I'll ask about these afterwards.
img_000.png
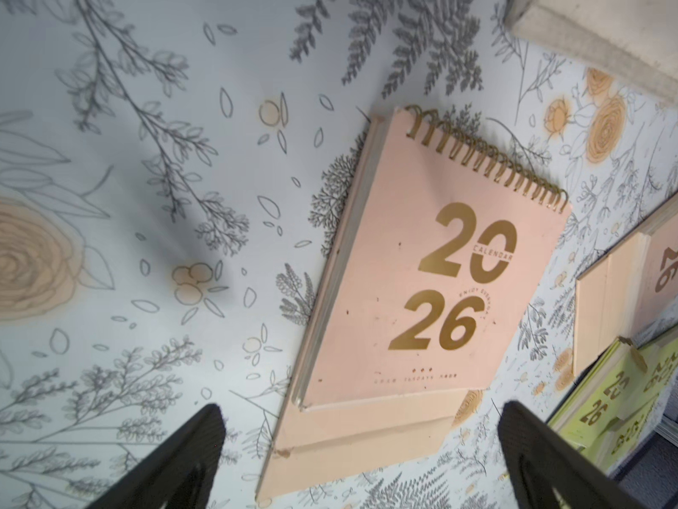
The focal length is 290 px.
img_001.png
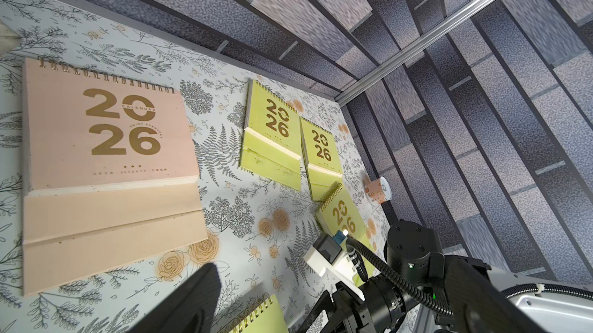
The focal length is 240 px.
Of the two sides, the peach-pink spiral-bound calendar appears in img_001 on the left.
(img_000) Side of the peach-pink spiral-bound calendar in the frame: right.
